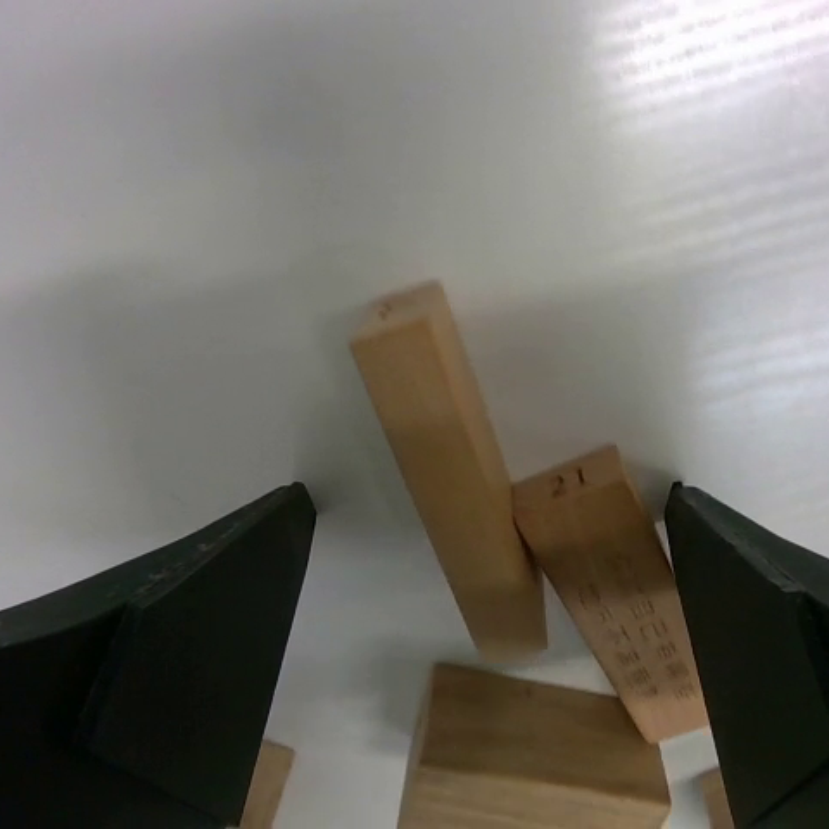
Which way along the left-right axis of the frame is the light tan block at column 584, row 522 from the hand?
right
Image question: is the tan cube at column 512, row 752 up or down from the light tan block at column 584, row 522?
down
